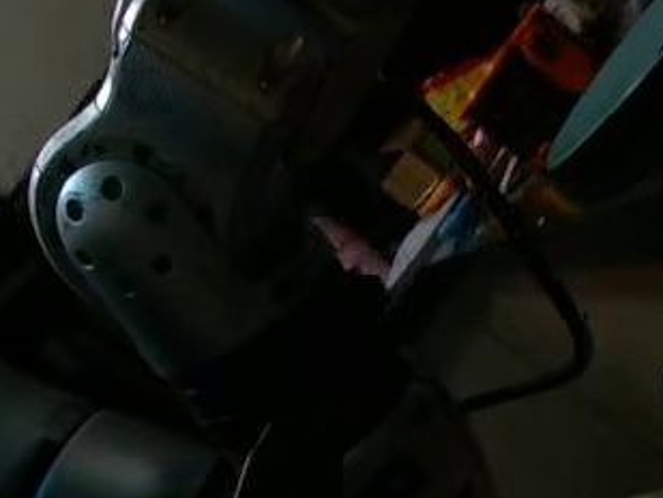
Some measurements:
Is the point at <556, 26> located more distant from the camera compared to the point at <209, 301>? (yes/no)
yes
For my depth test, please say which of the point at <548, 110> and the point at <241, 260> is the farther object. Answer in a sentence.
Of the pair the point at <548, 110> and the point at <241, 260>, the one farther out is the point at <548, 110>.
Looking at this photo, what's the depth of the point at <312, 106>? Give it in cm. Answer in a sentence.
The distance between the lens and the point at <312, 106> is 22.3 cm.
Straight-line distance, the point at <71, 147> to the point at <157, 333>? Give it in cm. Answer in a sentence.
The estimated distance from the point at <157, 333> to the point at <71, 147> is 5.1 cm.
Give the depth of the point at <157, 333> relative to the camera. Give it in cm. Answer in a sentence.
The photo places the point at <157, 333> at a depth of 23.0 cm.
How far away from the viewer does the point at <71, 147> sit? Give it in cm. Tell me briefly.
The point at <71, 147> sits 22.5 cm from the camera.
